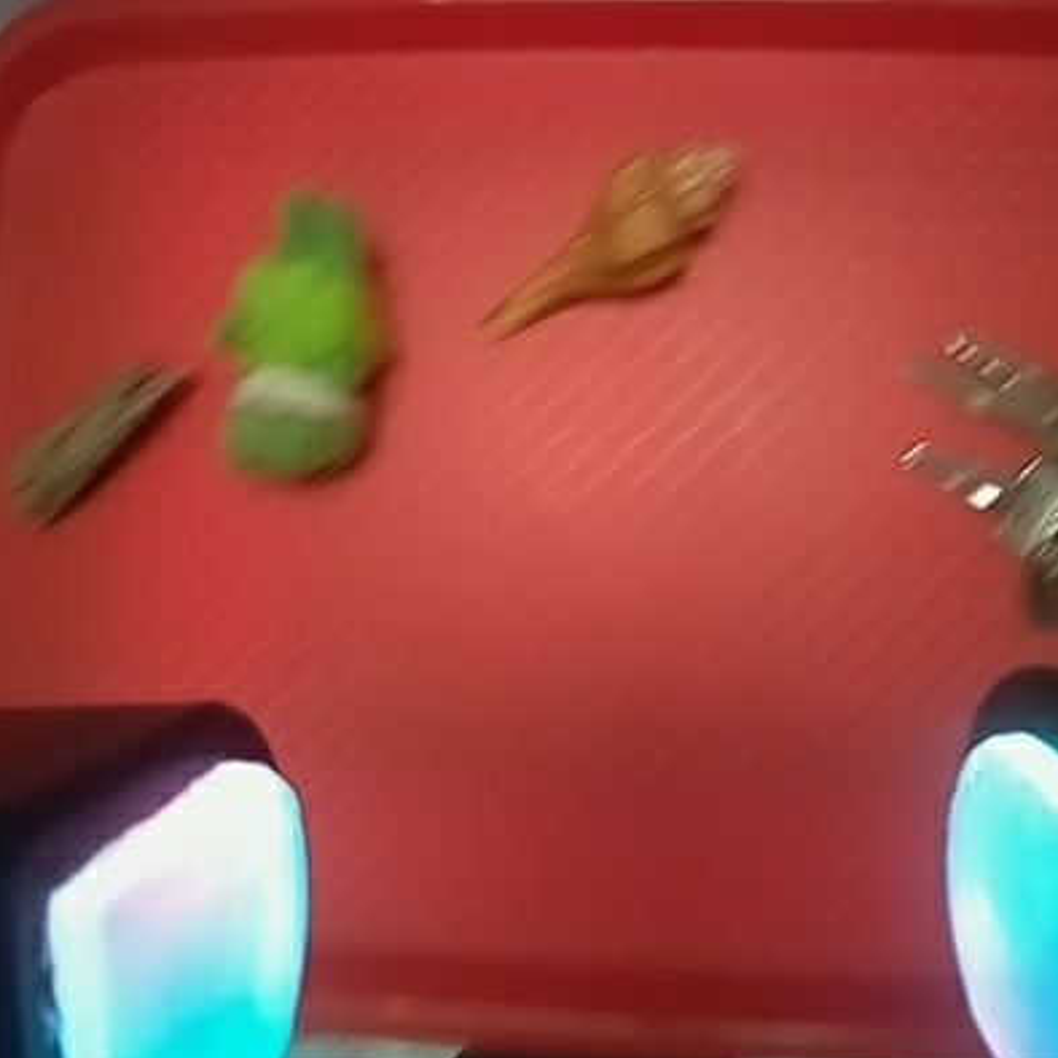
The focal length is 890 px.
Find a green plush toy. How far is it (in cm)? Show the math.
Position in the image: (302, 331)
Endpoints: (292, 197), (312, 473)
Size in the image = √((312 − 292)² + (473 − 197)²) = 277 px
True size ≈ 7.7 cm
Distance from the camera = focal length × true size / size in the image = 890 × 7.7 / 277 = 24.7 cm
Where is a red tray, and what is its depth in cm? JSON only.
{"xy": [613, 669], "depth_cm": 25.1}
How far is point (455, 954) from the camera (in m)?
0.246
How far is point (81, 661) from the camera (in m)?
0.263
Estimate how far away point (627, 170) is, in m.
0.242
